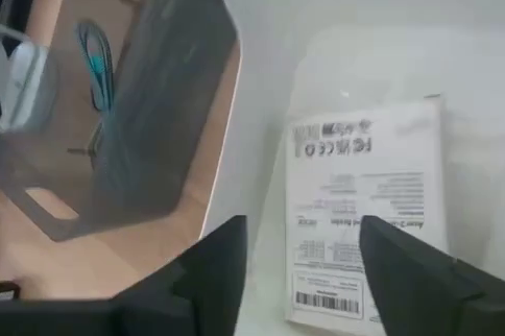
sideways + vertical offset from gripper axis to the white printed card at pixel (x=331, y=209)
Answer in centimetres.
Right 2.0 centimetres / down 2.4 centimetres.

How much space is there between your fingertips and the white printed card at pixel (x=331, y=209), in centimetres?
About 7.4 centimetres.

